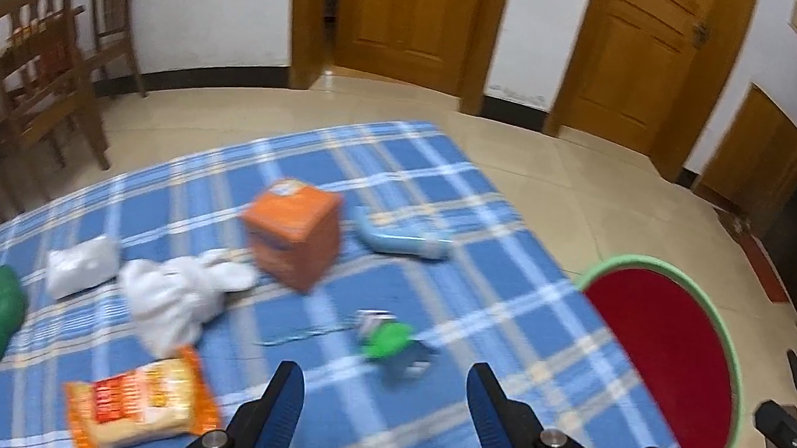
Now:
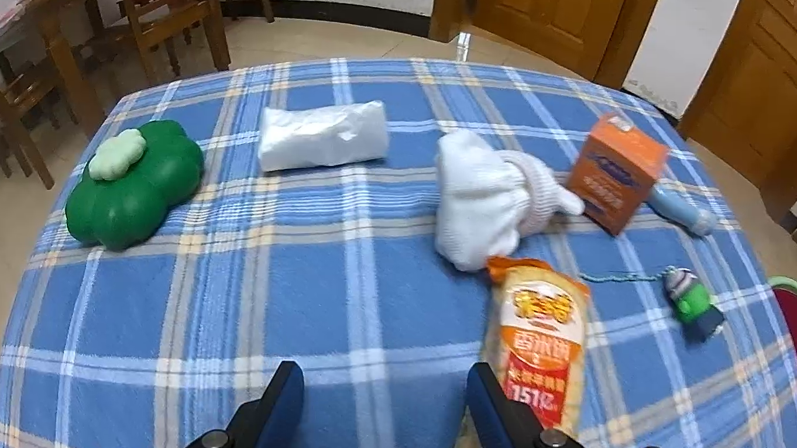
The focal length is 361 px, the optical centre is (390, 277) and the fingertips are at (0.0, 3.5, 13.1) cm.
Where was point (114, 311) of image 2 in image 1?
out of view
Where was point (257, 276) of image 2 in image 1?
[52, 378]
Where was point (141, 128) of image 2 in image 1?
out of view
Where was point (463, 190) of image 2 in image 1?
[142, 313]
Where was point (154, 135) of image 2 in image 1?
out of view
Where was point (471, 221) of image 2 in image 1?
[155, 330]
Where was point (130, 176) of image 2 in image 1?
out of view
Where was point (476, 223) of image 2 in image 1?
[159, 330]
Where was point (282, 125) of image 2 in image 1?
[57, 264]
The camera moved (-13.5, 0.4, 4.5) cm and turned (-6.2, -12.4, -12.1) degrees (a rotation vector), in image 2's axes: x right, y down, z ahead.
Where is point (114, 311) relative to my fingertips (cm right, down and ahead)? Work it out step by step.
Match in image 1: out of view, so can't triangulate
Depth by eye: about 14.1 cm
Right of the camera: about -13.8 cm
Down from the camera: about 1.7 cm
From the fingertips = (right, down, depth) - fingertips = (-13.8, 1.7, 14.1) - (0.0, 3.5, 13.1) = (-13.8, -1.8, 1.0) cm
If I closed now, would that point be between the fingertips? no
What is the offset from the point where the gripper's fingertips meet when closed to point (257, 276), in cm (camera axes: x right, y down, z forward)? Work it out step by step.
Match in image 1: (52, 378)
Lens distortion: too large to triangulate
Depth by eye: about 15.6 cm
Right of the camera: about -6.0 cm
Down from the camera: about 0.0 cm
From the fingertips = (right, down, depth) - fingertips = (-6.0, 0.0, 15.6) - (0.0, 3.5, 13.1) = (-6.0, -3.5, 2.5) cm
If I closed now, would that point be between the fingertips? no
